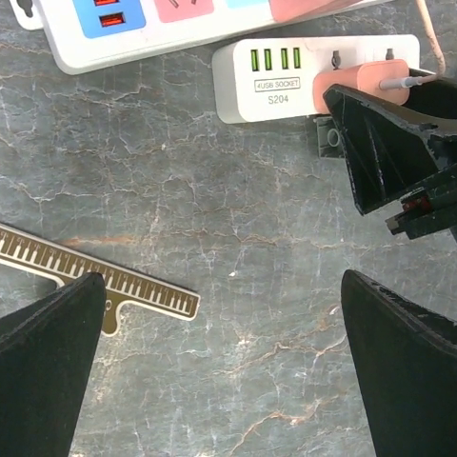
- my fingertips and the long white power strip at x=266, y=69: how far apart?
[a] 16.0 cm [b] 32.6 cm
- [a]
